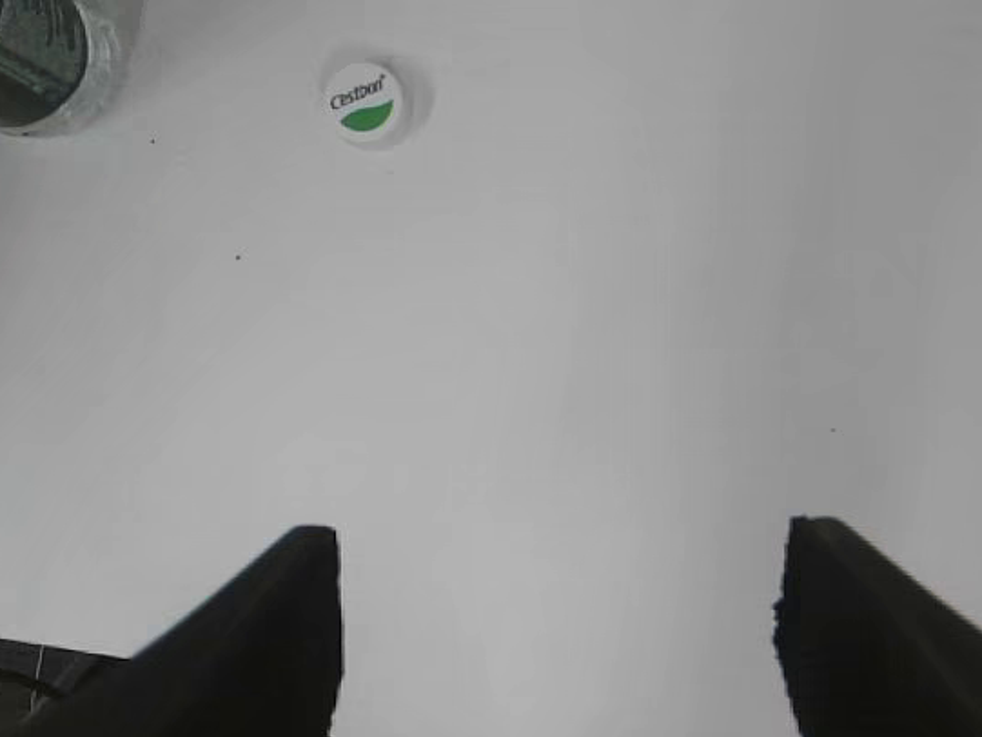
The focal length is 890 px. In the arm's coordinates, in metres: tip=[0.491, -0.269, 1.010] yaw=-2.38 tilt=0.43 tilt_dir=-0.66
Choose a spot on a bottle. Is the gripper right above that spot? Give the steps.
Bottle: pixel (57, 53)
Where the gripper would land: (591, 466)
Offset right in the image ≈ -0.183 m
Offset up in the image ≈ 0.146 m
Image right, in the arm's axes = (cos(yaw), sin(yaw)) = (cos(-2.38), sin(-2.38)) = (-0.724, -0.690)
Image up, in the arm's axes = (-sin(yaw), cos(yaw)) = (0.690, -0.724)
Move = offset right · image right + offset up · image up = -0.183 · (-0.724, -0.690) + 0.146 · (0.690, -0.724) = (0.233, 0.021) m
New position = tip + move = (0.491, -0.269) + (0.233, 0.021) = (0.724, -0.248) m
Length of the move = √(0.233² + 0.021²) = 0.234 m
Lined up (within 0.02 m)? 0.234 ≥ 0.02, so no
